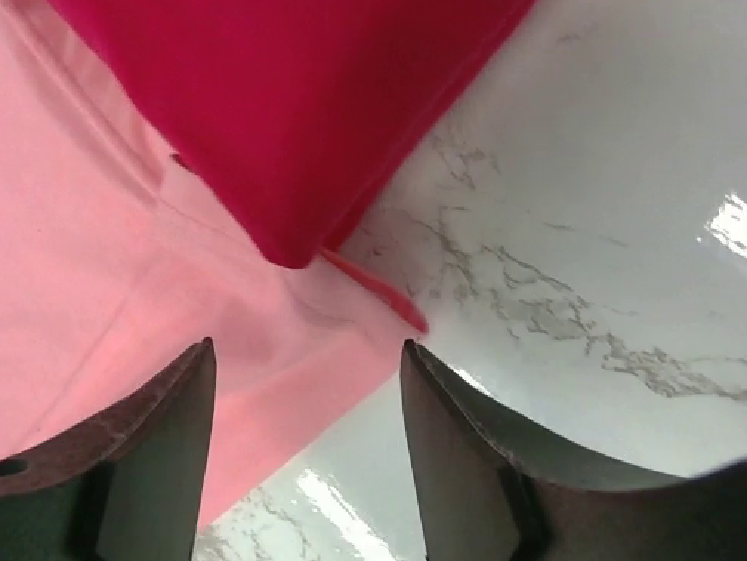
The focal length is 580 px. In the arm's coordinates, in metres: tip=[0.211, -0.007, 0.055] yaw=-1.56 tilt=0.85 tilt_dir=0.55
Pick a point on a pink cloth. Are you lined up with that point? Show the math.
Pink cloth: pixel (39, 259)
Spot straight below the gripper: (378, 320)
Offset right in the picture ≈ -0.168 m
Offset up in the picture ≈ 0.009 m
Picture right, in the arm's axes = (cos(yaw), sin(yaw)) = (cos(-1.56), sin(-1.56)) = (0.011, -1.000)
Picture up, in the arm's axes = (-sin(yaw), cos(yaw)) = (1.000, 0.011)
Move = offset right × picture right + offset up × picture up = -0.168 × (0.011, -1.000) + 0.009 × (1.000, 0.011) = (0.007, 0.168) m
Target = tip + move = (0.211, -0.007) + (0.007, 0.168) = (0.218, 0.161) m
Distance to move = √(0.007² + 0.168²) = 0.168 m
Lined up (within 0.02 m)? 0.168 ≥ 0.02, so no
